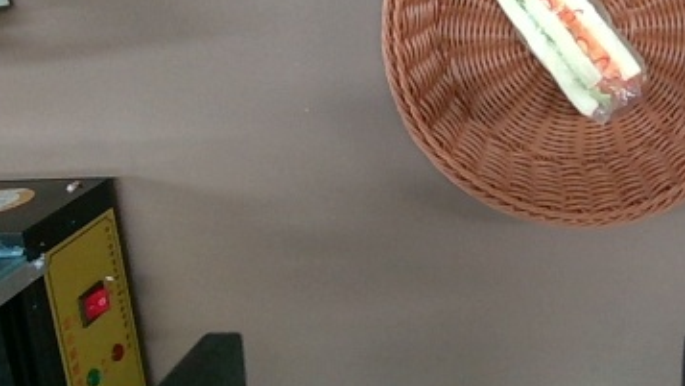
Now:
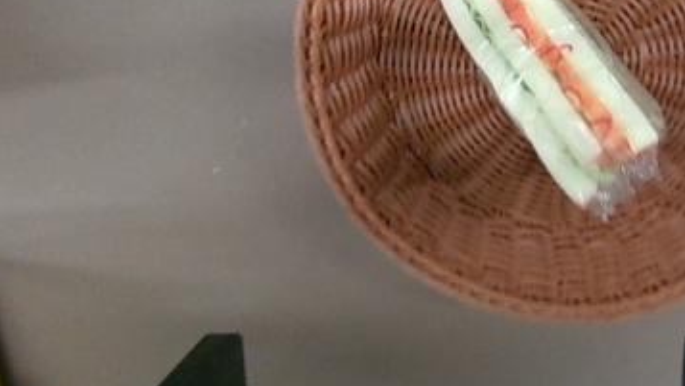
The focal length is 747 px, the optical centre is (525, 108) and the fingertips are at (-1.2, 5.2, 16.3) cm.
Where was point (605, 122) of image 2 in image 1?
[604, 59]
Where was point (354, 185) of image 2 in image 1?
[418, 116]
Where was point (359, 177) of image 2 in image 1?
[422, 110]
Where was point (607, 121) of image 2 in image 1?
[606, 59]
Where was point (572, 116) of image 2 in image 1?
[581, 56]
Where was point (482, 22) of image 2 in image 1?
out of view
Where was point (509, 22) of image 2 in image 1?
out of view
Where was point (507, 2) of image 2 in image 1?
out of view
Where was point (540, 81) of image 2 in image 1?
[559, 34]
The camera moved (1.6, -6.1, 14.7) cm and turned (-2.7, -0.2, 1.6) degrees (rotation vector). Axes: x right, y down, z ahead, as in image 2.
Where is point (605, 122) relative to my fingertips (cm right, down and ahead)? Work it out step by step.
Same point in image 1: (604, 59)
Lens distortion: small
With the camera's turn undone = (604, 59) rotated by (2.7, 0.2, -1.6) degrees = (605, 21)
Parallax in y = 21 − 122 = -101 px
Pixels from centre = 21 − 108 = -87 px
Depth = (focal length × move down − pixels from centre × move ahead) ÷ parallax = (747 × (-6.1) − (-87) × 14.7) ÷ (-101) = (-4556.7 − (-1278.9)) ÷ (-101) = -3277.8 ÷ (-101) = 32.5 cm
Right of the camera = (x − centre x) × depth ÷ focal length = (605 − 525) × 32.5 ÷ 747 = 3.5 cm
Down from the camera = (y − centre y) × depth ÷ focal length = (122 − 108) × 32.5 ÷ 747 = 0.6 cm
Offset = (right, down, depth) − fingertips = (3.5, 0.6, 32.5) − (-1.2, 5.2, 16.3) = (4.7, -4.6, 16.2) cm
Between the fingers? no
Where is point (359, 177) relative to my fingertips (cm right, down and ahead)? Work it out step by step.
Same point in image 1: (422, 110)
Lens distortion: small
With the camera's turn undone = (422, 110) rotated by (2.7, 0.2, -1.6) degrees = (424, 78)
Parallax in y = 78 − 177 = -99 px
Pixels from centre = 78 − 108 = -30 px
Depth = (focal length × move down − pixels from centre × move ahead) ÷ parallax = (747 × (-6.1) − (-30) × 14.7) ÷ (-99) = (-4556.7 − (-441)) ÷ (-99) = -4115.7 ÷ (-99) = 41.6 cm
Right of the camera = (x − centre x) × depth ÷ focal length = (359 − 525) × 41.6 ÷ 747 = -9.2 cm
Down from the camera = (y − centre y) × depth ÷ focal length = (177 − 108) × 41.6 ÷ 747 = 3.8 cm
Offset = (right, down, depth) − fingertips = (-9.2, 3.8, 41.6) − (-1.2, 5.2, 16.3) = (-8.0, -1.4, 25.3) cm
Between the fingers? no
